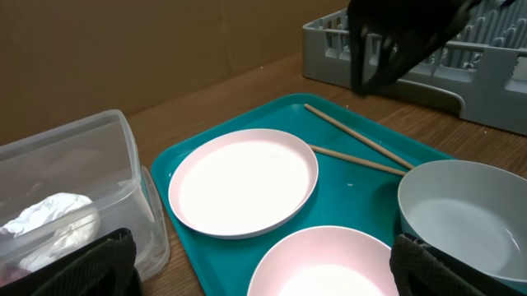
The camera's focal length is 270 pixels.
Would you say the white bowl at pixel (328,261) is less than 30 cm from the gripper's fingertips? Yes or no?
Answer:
yes
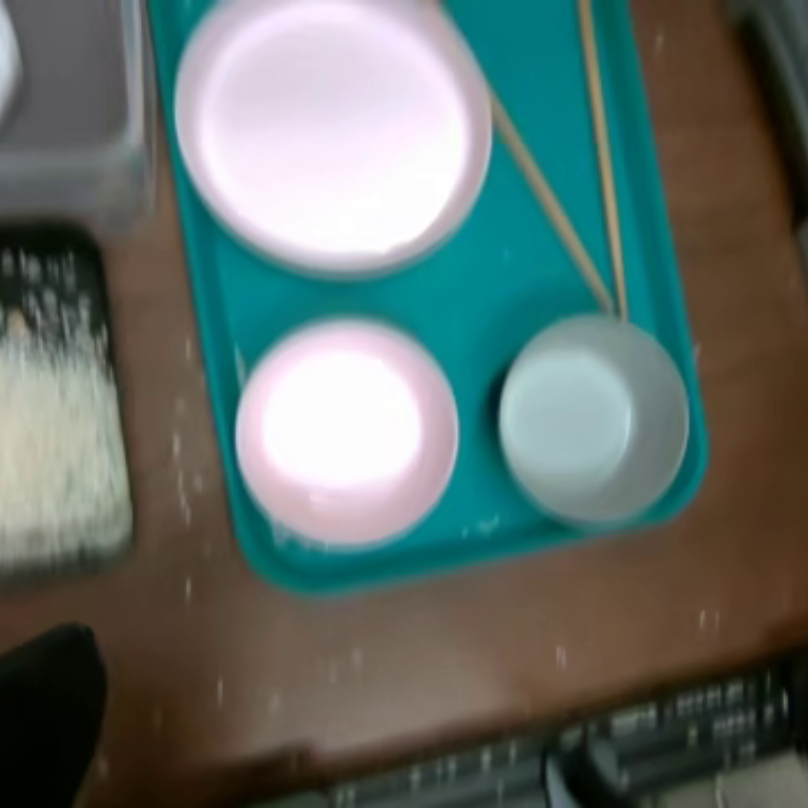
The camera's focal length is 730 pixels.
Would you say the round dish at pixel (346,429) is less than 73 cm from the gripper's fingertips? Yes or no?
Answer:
yes
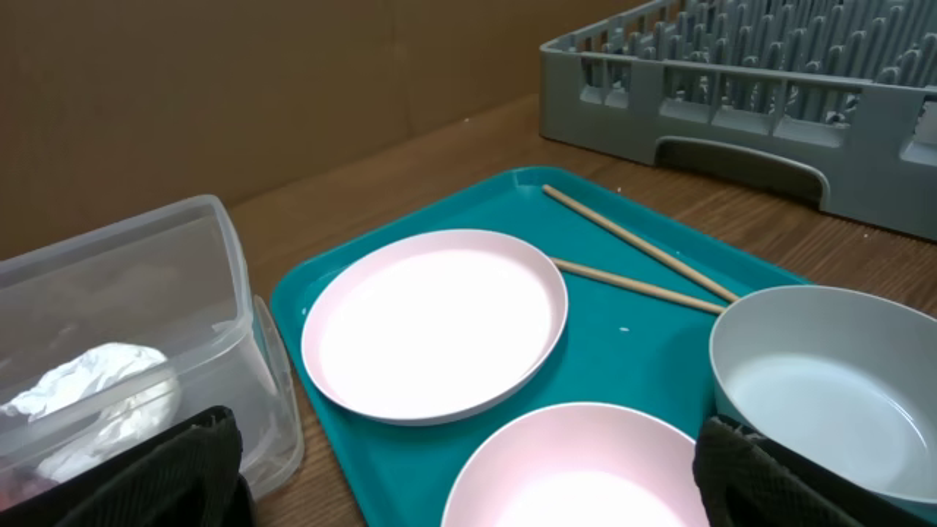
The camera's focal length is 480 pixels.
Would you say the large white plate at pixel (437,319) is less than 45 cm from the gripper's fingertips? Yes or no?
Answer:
yes
